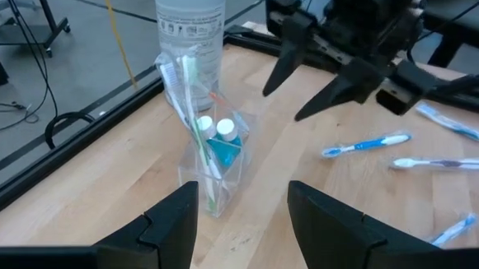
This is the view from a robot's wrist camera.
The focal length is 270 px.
Shift needed to aim at the white canister at (190, 25), excluding any forward motion, in cm?
4.9 centimeters left / 8.4 centimeters up
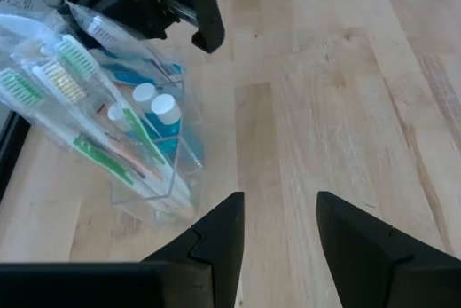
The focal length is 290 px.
Shift needed to aim at the bag at (83, 88), excluding any forward motion, in cm?
13.5 centimeters left / 2.7 centimeters up
